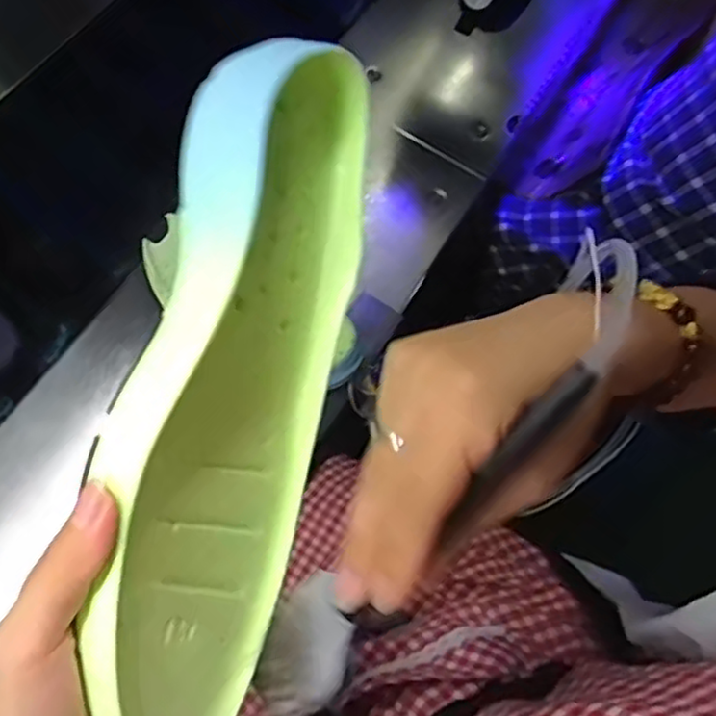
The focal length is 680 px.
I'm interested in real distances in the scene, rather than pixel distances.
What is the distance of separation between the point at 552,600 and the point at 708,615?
20.0cm

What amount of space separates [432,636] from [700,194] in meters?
0.533

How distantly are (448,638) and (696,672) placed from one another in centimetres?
19.8

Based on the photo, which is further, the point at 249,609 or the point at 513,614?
the point at 513,614

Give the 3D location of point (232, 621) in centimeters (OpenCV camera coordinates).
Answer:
(-5.2, 10.4, 28.4)

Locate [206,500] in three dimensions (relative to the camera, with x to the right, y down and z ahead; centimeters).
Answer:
(-6.2, 5.6, 27.7)

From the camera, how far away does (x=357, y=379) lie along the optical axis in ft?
2.089

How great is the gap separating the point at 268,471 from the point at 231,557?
0.039m

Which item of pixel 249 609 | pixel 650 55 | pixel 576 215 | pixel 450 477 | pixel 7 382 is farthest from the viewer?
pixel 650 55

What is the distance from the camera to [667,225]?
77.8 cm

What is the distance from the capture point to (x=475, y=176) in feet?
2.492

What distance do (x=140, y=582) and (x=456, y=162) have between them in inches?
24.78

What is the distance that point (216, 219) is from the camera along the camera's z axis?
26.3cm

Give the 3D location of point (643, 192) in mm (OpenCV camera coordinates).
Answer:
(313, -188, 792)

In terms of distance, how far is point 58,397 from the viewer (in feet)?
1.967

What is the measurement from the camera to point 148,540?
9.68 inches

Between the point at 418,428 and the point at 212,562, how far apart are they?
0.353 feet

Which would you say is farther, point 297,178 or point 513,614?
point 513,614

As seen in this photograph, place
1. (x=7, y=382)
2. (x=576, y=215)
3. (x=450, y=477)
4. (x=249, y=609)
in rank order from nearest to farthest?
(x=450, y=477)
(x=249, y=609)
(x=7, y=382)
(x=576, y=215)

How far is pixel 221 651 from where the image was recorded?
0.908ft

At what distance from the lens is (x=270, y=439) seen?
0.307 metres

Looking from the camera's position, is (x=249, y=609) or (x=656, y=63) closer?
(x=249, y=609)

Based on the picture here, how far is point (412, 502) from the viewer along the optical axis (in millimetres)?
234
